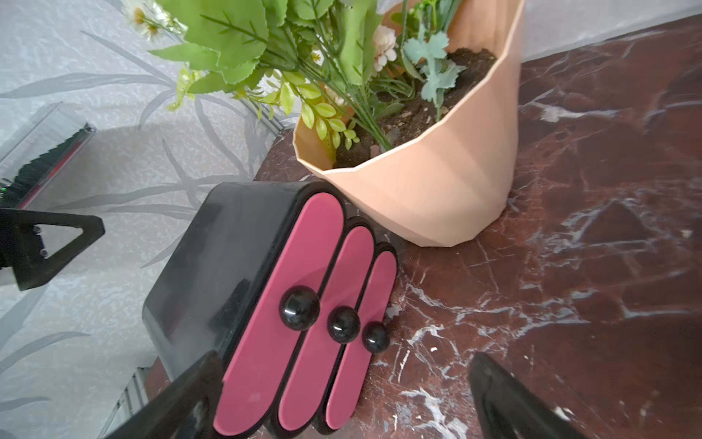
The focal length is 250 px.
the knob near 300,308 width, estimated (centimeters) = 2.9
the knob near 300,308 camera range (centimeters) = 17.9
